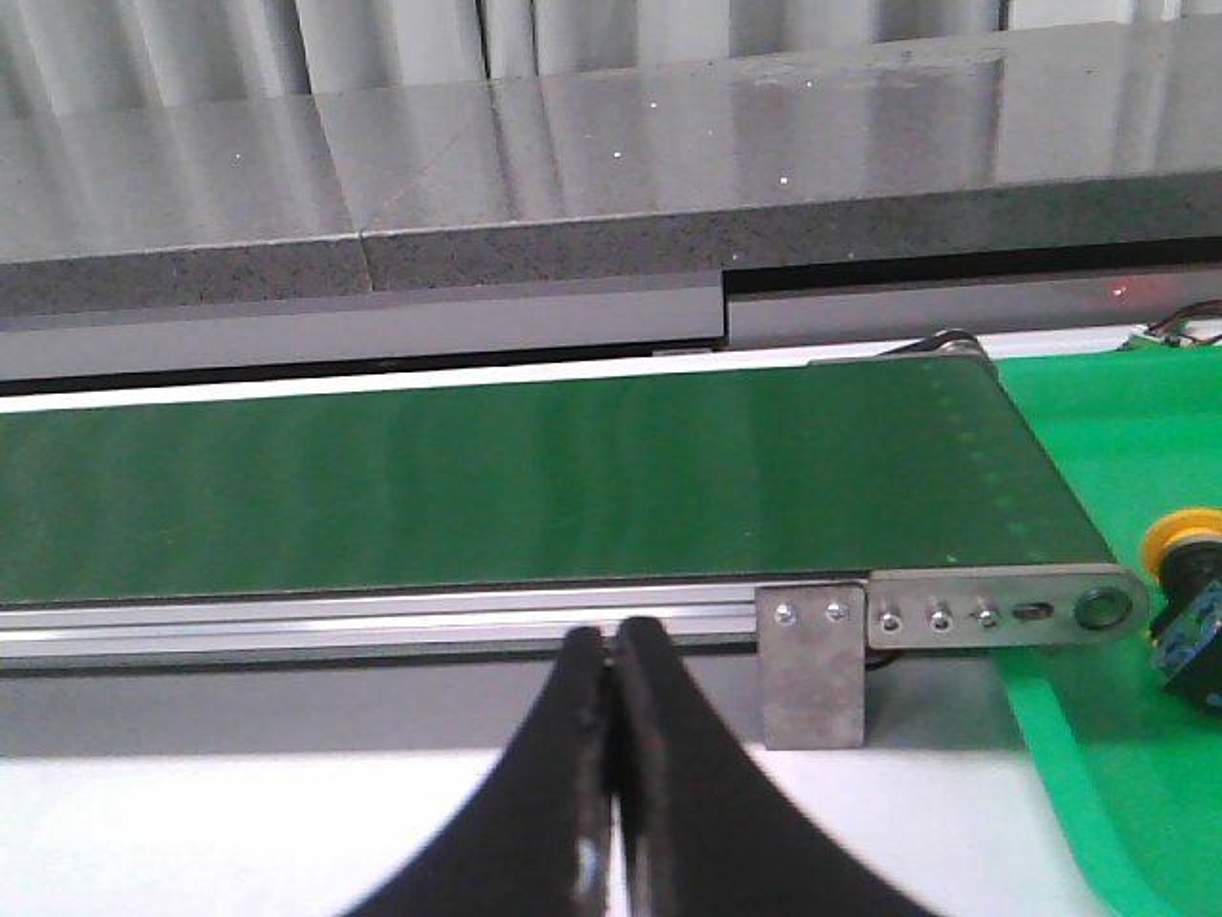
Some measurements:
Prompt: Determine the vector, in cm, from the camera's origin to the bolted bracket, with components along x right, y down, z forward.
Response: (6.4, 6.0, 29.8)

